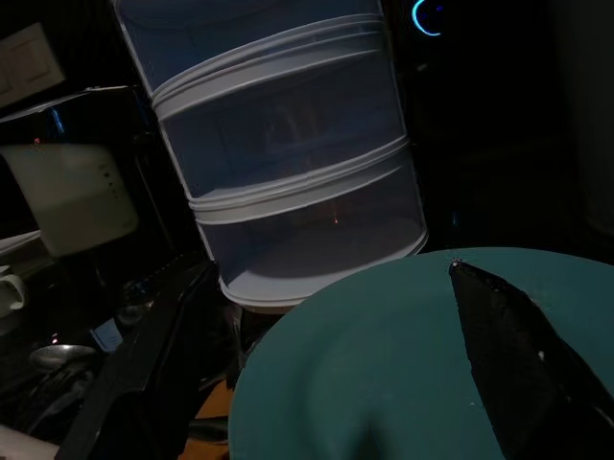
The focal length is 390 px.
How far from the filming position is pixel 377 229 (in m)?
0.391

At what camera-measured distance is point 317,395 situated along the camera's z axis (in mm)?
199

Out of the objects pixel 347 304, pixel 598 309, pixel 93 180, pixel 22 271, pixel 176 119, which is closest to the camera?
pixel 598 309

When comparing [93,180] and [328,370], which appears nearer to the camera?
[328,370]

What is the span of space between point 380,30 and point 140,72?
0.222 m

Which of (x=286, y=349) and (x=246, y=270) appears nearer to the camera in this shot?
(x=286, y=349)

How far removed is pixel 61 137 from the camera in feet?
1.470

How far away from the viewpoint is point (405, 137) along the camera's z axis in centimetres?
35.8

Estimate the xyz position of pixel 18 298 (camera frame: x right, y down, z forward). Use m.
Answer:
(-0.426, 0.106, 0.562)

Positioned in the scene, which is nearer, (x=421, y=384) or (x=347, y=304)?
(x=421, y=384)

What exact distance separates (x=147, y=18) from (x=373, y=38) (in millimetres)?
219

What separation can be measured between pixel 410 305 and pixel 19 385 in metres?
0.369

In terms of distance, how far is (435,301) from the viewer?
245 mm

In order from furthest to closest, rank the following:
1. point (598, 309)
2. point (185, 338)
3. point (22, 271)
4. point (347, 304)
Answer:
point (22, 271) → point (347, 304) → point (598, 309) → point (185, 338)

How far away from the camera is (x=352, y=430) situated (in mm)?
181

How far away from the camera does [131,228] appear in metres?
0.480

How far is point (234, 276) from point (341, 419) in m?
0.250

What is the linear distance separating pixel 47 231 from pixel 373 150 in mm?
409

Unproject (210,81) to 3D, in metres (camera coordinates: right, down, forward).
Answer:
(-0.078, -0.114, 0.304)

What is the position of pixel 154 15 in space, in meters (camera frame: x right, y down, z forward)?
(-0.150, -0.204, 0.373)

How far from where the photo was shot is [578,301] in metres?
0.196

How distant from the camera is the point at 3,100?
0.622 m

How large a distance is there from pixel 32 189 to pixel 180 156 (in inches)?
8.84
